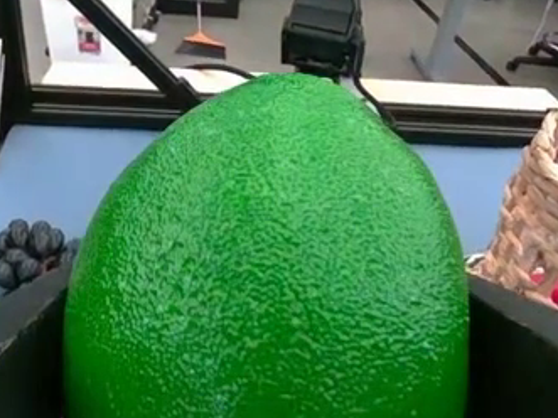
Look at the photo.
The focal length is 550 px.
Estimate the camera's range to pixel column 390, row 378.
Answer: around 0.075 m
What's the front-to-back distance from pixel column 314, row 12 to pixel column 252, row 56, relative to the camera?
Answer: around 2.296 m
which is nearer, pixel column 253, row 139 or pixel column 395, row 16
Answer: pixel column 253, row 139
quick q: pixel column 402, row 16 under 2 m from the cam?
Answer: no
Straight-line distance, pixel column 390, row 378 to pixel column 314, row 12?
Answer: around 0.565 m
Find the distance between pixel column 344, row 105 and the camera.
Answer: around 0.090 m
